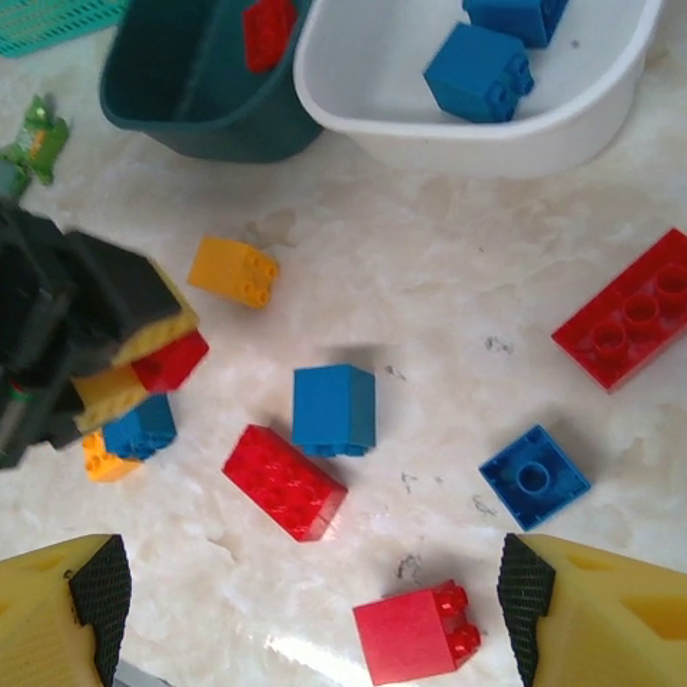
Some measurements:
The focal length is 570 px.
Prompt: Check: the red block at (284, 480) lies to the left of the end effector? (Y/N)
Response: Y

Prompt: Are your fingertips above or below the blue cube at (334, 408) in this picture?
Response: below

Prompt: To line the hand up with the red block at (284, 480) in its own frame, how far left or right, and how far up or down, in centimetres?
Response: left by 1.4 / down by 11.2

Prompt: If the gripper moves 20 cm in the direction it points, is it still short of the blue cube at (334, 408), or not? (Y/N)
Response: N

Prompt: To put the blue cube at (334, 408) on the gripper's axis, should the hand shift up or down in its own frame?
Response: down

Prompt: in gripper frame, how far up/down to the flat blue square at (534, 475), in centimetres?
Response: down by 7.4

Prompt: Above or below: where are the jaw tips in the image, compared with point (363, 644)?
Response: above

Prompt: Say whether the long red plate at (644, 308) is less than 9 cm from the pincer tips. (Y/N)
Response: N

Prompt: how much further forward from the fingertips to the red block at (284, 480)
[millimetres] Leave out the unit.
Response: 161

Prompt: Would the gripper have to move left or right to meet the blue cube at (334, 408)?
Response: right

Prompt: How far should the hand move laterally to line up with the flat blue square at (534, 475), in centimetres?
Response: right by 9.1

